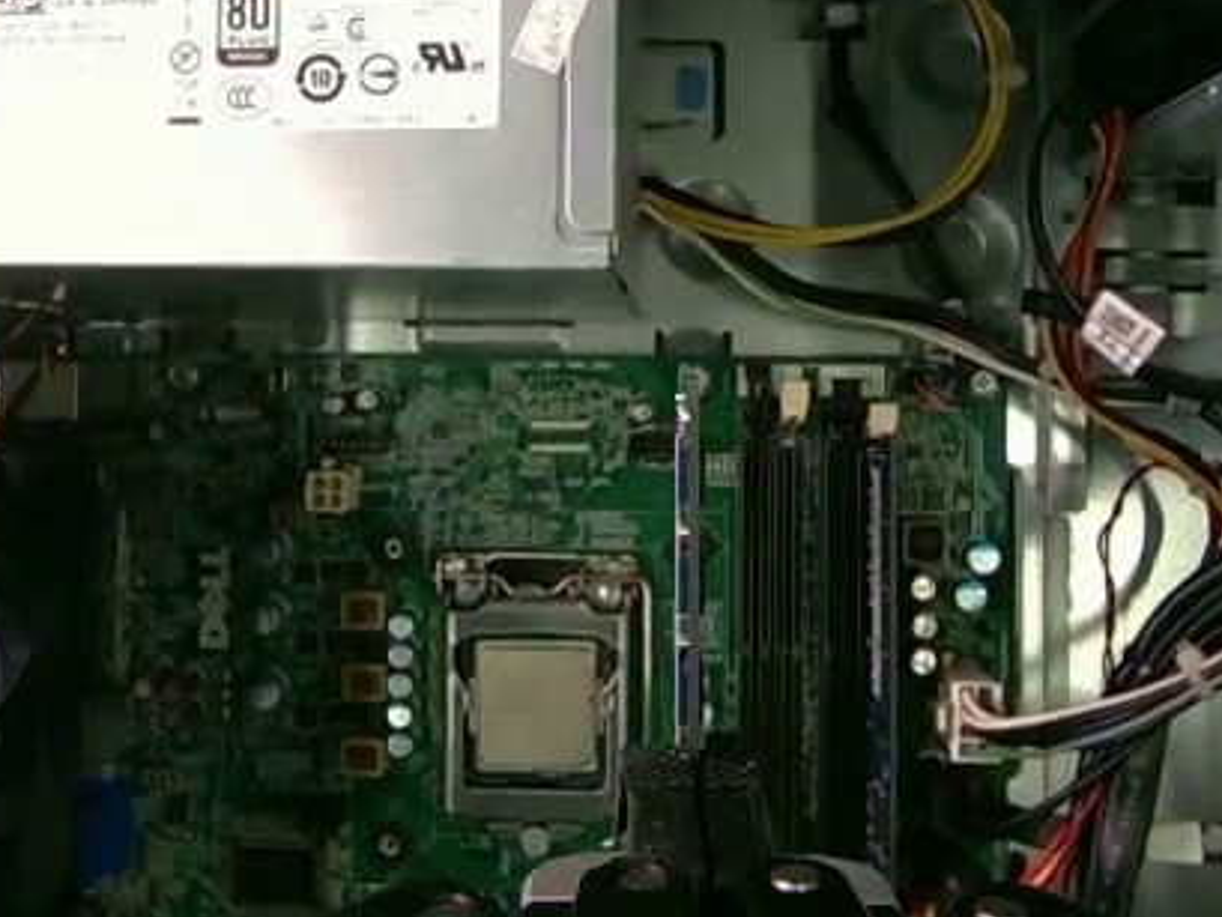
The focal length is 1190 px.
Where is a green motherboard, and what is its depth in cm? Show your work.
Location: (410, 586)
Edges: (109, 677), (934, 682)
Size in pixels = √((934 − 109)² + (682 − 677)²) = 825 px
Actual size ≈ 20.7 cm
Depth = focal length × actual size ÷ size in pixels = 1190 × 20.7 ÷ 825 = 29.9 cm
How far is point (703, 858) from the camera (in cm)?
11.9
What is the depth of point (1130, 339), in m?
0.218
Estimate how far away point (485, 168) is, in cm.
16.2
